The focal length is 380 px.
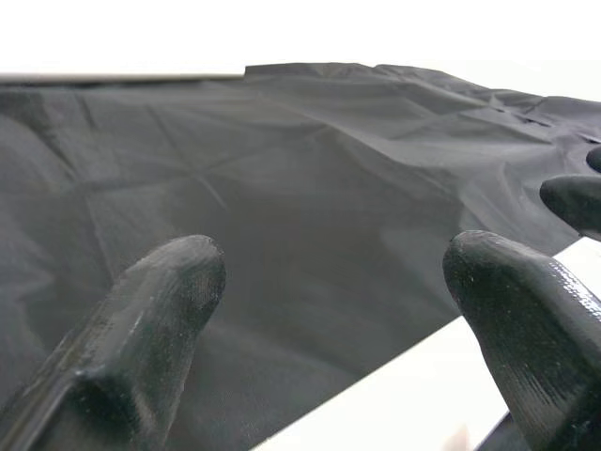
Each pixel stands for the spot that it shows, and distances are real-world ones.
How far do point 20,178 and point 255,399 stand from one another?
0.232 m

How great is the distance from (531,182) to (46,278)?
1.278 feet

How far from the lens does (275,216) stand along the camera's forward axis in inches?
10.34

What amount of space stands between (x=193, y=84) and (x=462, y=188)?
386 mm

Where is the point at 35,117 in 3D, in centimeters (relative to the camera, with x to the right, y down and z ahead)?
(-24.5, -9.8, 34.6)

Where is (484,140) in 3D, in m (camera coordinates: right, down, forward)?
(0.211, -0.099, 0.444)

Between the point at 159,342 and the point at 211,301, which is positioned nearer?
the point at 159,342

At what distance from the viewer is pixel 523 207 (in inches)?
12.42

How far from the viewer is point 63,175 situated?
10.78 inches

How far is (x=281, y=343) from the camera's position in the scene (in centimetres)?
17.7

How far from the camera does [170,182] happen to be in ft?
0.934

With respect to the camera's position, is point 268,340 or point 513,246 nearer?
point 513,246

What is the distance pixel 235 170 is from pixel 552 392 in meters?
0.277

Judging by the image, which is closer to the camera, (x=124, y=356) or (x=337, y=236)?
(x=124, y=356)

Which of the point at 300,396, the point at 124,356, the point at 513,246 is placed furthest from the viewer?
the point at 300,396

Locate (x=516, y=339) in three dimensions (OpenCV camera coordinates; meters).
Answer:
(0.040, 0.022, 0.072)

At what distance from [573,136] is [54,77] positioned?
640mm

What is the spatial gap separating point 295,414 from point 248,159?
0.229 meters

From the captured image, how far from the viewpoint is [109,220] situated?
24.2 centimetres

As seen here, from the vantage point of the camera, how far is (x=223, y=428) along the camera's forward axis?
0.144 metres

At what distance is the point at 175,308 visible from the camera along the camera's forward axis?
70 millimetres

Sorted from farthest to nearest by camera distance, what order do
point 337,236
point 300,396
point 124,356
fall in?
point 337,236 > point 300,396 > point 124,356

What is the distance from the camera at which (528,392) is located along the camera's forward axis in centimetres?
6.9
